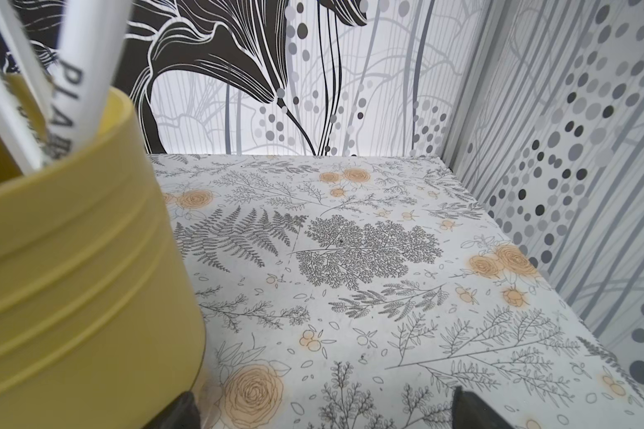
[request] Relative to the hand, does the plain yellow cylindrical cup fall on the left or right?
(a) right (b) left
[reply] b
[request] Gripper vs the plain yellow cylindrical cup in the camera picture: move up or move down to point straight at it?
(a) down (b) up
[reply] b
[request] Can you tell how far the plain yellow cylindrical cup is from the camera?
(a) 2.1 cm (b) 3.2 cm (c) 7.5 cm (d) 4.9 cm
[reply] c
